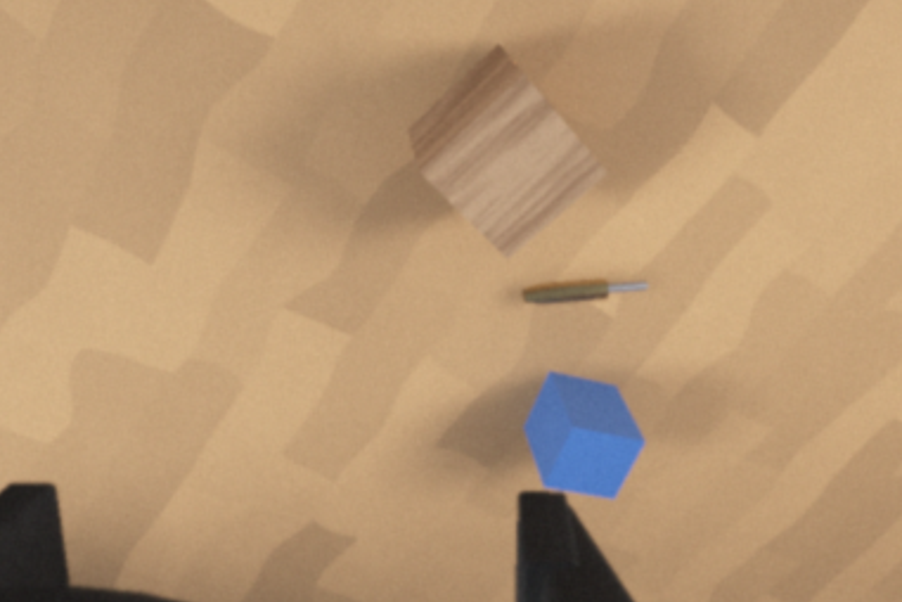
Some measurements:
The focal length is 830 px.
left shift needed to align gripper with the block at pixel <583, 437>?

nope

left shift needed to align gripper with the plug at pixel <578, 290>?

nope

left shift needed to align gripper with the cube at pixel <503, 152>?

nope

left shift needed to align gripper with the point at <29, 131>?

yep

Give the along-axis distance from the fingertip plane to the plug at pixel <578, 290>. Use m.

approximately 0.22 meters

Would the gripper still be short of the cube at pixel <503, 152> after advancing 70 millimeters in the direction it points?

yep

